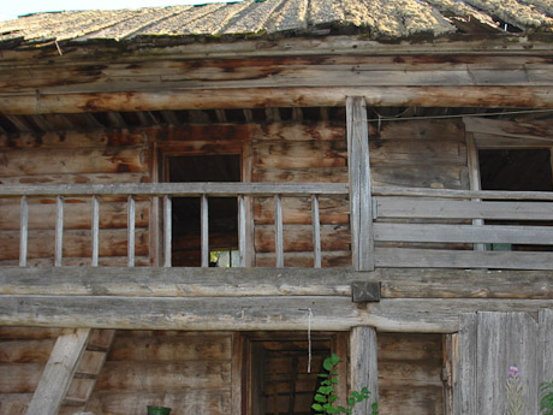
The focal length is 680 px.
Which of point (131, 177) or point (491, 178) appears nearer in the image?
point (131, 177)

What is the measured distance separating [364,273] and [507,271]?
4.58ft

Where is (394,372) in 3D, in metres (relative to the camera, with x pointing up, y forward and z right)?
(-1.83, 7.39, 1.32)

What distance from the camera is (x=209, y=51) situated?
22.0 feet

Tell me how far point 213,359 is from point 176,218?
521 cm

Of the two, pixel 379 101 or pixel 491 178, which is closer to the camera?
pixel 379 101

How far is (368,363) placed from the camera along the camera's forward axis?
6079 millimetres

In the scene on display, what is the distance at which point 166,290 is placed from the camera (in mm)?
6589

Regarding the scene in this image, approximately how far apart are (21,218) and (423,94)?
446 centimetres

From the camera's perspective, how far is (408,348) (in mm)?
7446

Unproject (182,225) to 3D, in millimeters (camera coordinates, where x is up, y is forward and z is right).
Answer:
(-350, 12763, -1722)

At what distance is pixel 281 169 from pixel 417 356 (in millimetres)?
2710

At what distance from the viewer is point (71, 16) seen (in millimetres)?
9786

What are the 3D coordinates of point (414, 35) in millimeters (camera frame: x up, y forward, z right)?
(1549, 6235, 1255)

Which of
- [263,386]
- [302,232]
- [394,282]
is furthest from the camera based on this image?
[263,386]

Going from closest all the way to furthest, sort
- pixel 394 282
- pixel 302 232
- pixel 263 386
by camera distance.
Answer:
pixel 394 282, pixel 302 232, pixel 263 386

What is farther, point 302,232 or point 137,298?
point 302,232

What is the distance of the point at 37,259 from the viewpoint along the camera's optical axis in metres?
8.25

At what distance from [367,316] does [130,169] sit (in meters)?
3.68

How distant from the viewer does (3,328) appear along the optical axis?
8052mm

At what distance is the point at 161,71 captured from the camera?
703cm

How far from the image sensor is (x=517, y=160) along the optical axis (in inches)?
392

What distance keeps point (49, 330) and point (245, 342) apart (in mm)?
2242
